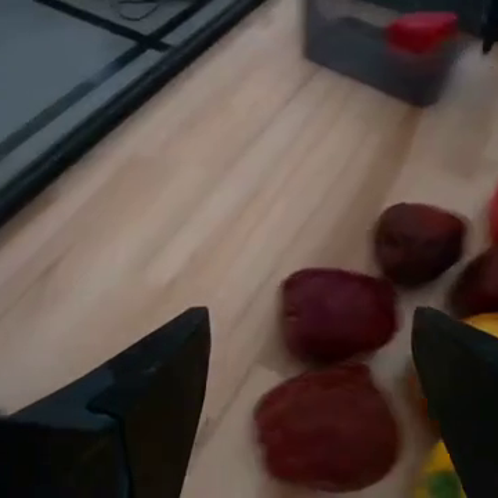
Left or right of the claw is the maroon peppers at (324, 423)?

right

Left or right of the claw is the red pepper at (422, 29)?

right

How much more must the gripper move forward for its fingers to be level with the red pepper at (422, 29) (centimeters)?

about 39.1 centimeters

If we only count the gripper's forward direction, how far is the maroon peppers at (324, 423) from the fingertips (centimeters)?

about 9.8 centimeters

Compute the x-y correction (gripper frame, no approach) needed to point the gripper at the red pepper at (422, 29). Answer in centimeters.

right 13.3 centimeters; up 11.3 centimeters

